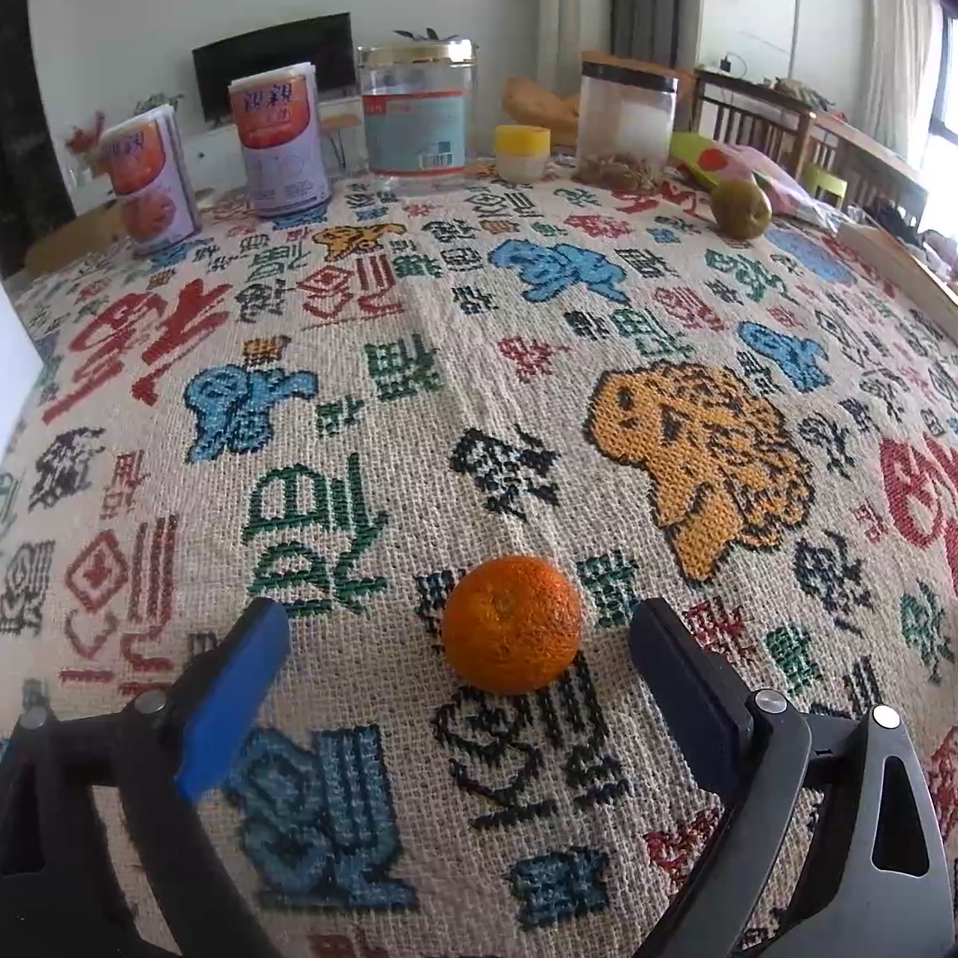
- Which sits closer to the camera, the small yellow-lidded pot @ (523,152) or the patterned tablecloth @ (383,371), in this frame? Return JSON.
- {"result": "patterned tablecloth"}
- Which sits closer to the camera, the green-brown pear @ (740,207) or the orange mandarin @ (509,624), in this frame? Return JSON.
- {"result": "orange mandarin"}
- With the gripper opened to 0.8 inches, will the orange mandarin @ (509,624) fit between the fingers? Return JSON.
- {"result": false}
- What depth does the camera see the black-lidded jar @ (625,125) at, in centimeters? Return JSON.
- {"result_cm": 28.4}
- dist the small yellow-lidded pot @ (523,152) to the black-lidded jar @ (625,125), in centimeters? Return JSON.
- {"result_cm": 9.5}
